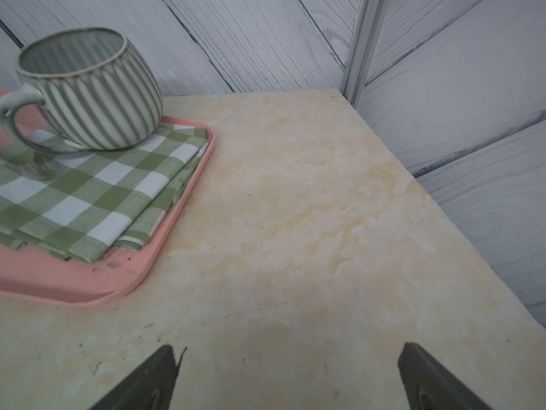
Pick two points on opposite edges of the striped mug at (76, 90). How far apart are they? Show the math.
Real span ≈ 12.9 cm
Endpoints: (71, 29), (81, 149)
Span in pixels = √((81 - 71)² + (149 - 29)²) = 120 px
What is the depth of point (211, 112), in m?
0.341
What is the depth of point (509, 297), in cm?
23.7
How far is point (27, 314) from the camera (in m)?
0.154
